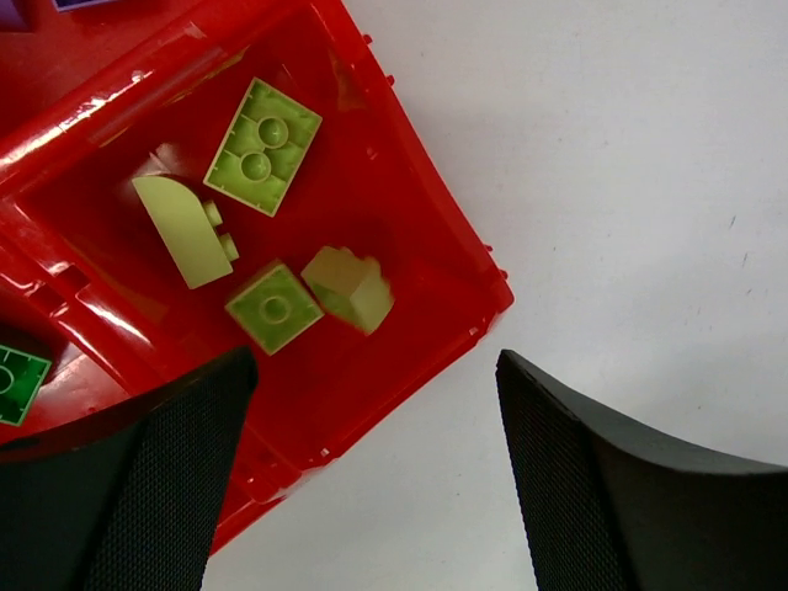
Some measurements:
how wide the green brick at (269,136) is? In centimeters, please. A rough figure will do. Write numbers in words.
=> Three centimetres
What's the overall length of the green brick at (269,136)? In centimeters, please. A rough figure will do. Write numbers in words.
=> Five centimetres
Which one's further back, the green brick at (269,136) or the red tray at (91,280)?
=> The green brick
